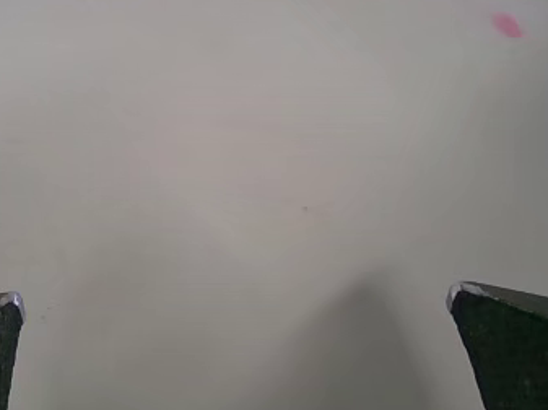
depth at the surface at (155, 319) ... 117 mm
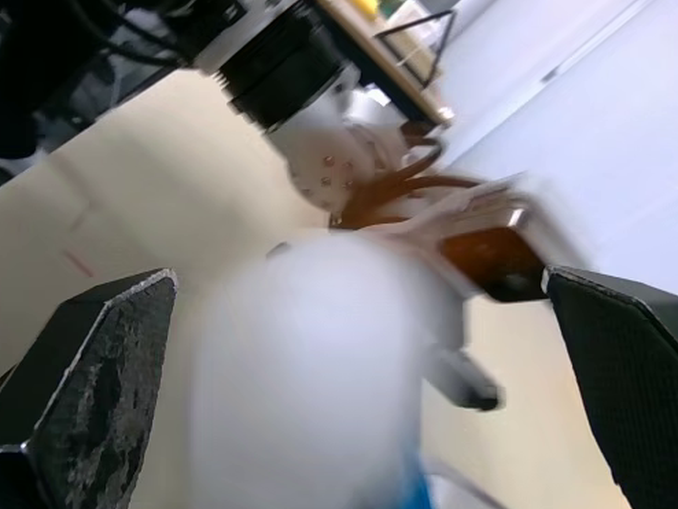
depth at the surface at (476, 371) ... 225 mm
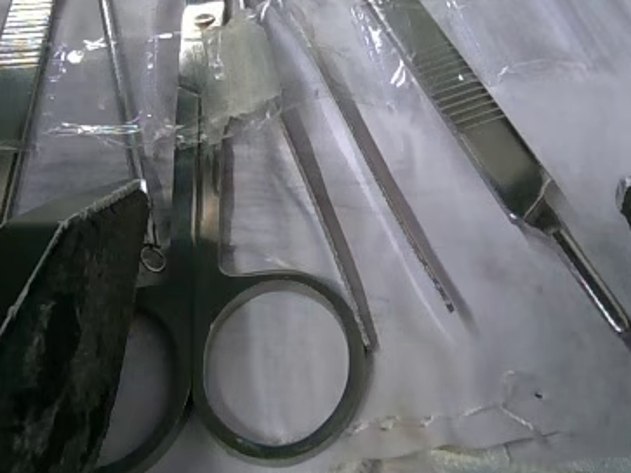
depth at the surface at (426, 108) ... 117 mm
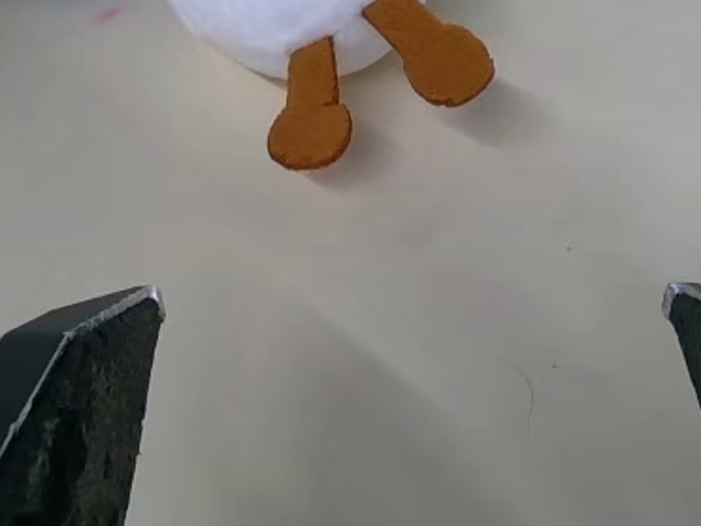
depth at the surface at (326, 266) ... 154 mm
